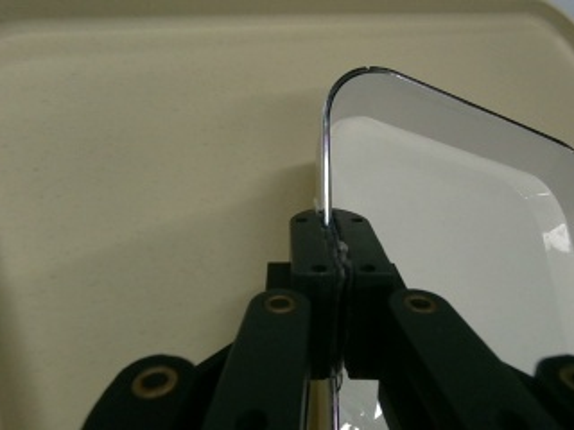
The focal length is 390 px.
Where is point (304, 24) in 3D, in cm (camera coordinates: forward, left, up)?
(19.6, -0.9, 9.6)

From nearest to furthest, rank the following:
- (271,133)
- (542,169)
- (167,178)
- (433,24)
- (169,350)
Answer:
(169,350) → (167,178) → (271,133) → (542,169) → (433,24)

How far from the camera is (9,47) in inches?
5.30

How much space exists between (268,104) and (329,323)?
0.112 m

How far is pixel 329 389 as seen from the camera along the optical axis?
8.2 cm

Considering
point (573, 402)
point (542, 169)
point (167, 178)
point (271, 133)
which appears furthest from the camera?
point (542, 169)

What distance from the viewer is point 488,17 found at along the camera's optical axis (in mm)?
271

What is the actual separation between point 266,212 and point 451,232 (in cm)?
8.1

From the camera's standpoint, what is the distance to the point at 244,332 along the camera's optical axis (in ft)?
0.210

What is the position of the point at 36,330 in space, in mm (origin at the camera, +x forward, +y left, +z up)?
(104, 66, -31)

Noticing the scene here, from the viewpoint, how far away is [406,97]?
0.536ft

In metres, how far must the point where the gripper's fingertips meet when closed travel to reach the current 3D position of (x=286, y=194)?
0.042

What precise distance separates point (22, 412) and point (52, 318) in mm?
23

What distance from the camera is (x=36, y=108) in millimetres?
129

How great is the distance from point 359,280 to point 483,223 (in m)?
0.121

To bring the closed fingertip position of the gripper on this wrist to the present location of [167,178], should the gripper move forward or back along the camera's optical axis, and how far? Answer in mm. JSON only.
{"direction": "forward", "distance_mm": 23}

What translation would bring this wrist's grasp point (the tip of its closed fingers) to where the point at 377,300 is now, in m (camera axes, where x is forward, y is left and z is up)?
(-0.036, -0.006, -0.009)

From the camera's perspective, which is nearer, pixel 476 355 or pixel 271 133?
pixel 476 355

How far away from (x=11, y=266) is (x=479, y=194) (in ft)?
0.595

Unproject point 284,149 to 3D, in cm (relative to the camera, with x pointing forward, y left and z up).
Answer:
(15.9, 0.1, 2.7)

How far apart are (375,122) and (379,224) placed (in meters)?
0.050

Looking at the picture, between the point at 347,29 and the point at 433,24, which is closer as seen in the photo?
the point at 347,29

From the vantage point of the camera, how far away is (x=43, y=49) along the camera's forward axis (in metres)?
0.139

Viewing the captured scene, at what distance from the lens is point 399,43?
21.8 cm

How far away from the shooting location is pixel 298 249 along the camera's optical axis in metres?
0.087

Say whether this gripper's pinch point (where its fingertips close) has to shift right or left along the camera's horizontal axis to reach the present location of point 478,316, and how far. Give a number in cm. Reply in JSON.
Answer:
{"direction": "right", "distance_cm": 6.3}

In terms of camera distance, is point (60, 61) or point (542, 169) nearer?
point (60, 61)
